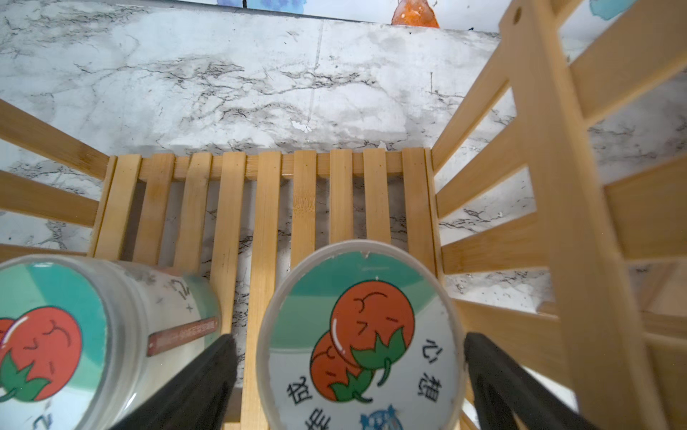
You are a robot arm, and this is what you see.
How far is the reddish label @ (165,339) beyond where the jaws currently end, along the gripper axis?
Close to 1.9 cm.

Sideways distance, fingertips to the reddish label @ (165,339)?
Close to 9.1 cm left.

